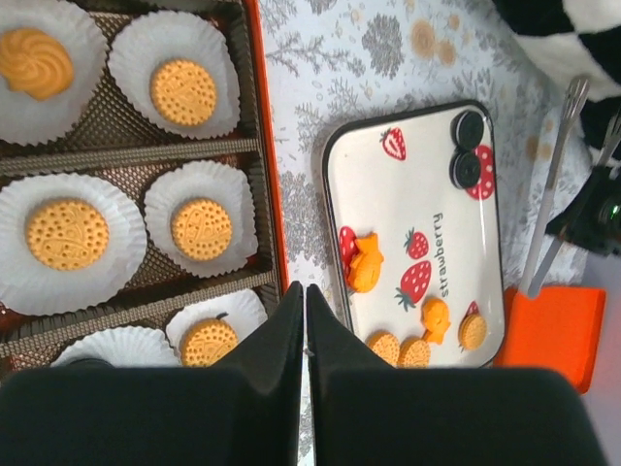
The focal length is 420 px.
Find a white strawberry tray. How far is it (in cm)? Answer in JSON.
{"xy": [394, 196], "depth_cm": 45.6}
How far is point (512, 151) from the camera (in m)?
0.58
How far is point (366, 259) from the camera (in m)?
0.42
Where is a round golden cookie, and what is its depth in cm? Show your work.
Position in the image: (66, 232)
Opposite edges: (67, 200), (67, 270)
Span in the image = 270 - 200 = 70 px
True span ≈ 4.7 cm
Distance = focal length * true span / span in the image = 420 * 4.7 / 70 = 28.2 cm
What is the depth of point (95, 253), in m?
0.29
